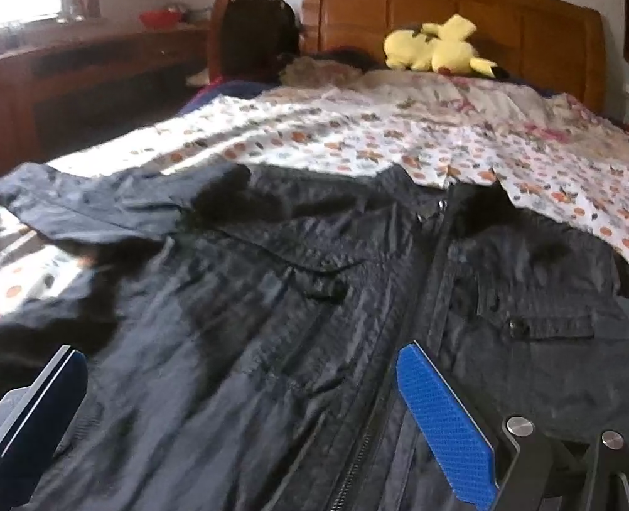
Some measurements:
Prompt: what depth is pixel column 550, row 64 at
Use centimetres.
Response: About 136.3 centimetres

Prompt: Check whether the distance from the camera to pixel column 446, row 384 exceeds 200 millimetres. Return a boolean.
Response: False

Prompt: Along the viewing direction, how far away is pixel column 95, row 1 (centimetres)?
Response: About 137.8 centimetres

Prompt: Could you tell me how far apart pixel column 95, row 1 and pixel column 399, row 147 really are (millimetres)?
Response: About 1741 millimetres

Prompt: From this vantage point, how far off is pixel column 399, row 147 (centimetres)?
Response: About 69.6 centimetres

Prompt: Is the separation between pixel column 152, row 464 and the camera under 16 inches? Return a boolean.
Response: True

